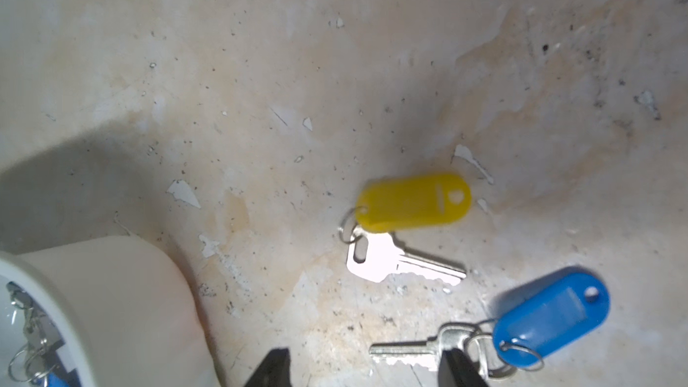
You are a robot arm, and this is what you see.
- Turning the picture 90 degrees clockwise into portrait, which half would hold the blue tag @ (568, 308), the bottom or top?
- Bottom
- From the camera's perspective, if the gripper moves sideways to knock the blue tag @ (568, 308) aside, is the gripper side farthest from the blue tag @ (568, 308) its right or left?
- Left
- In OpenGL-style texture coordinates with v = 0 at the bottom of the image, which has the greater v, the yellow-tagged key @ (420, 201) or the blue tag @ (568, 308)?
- The yellow-tagged key
